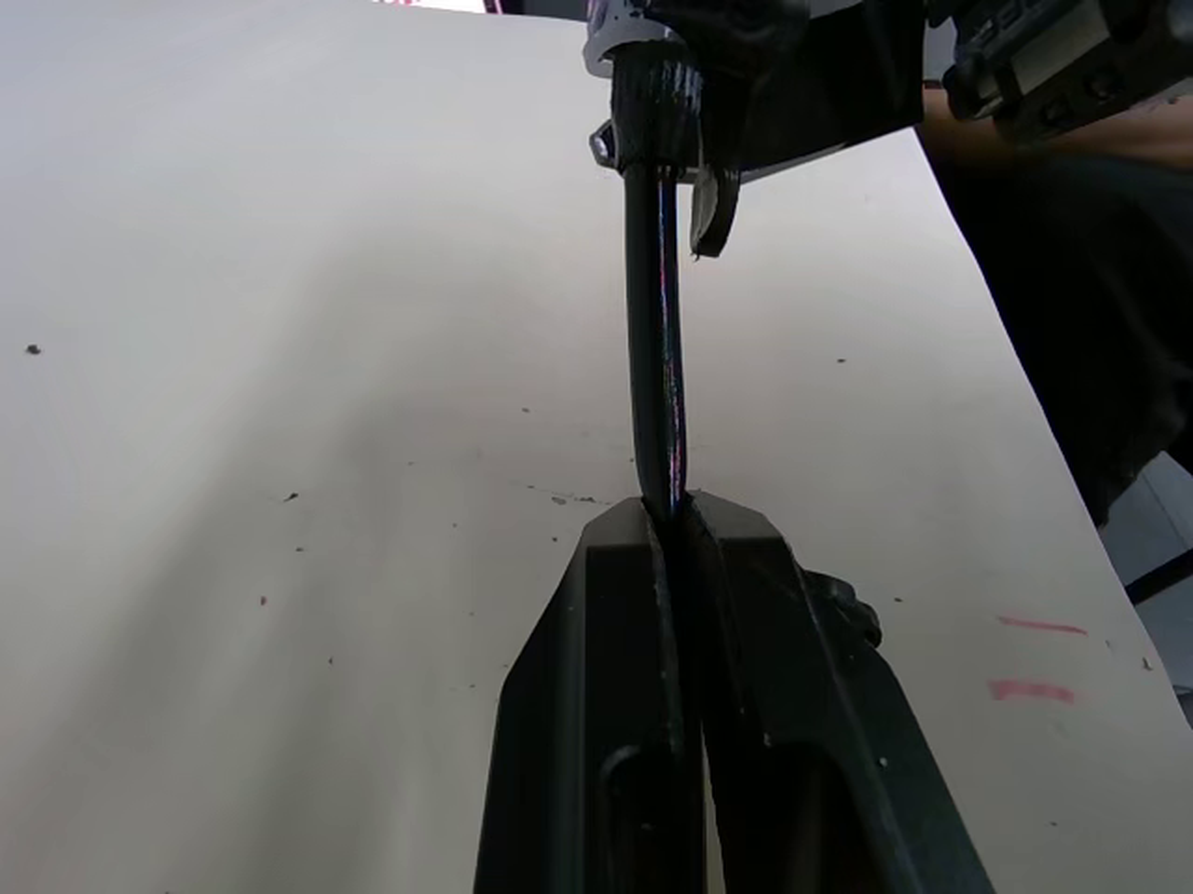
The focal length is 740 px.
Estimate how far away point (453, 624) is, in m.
0.168
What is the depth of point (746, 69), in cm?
9.9
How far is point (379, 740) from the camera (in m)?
0.148
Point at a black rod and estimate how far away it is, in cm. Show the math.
Position in the image: (653, 278)
Endpoints: (648, 162), (662, 521)
Span in pixels = sqrt((662 - 648)^2 + (521 - 162)^2) = 359 px
True span: about 4.7 cm
Depth = focal length * true span / span in pixels = 740 * 4.7 / 359 = 9.7 cm
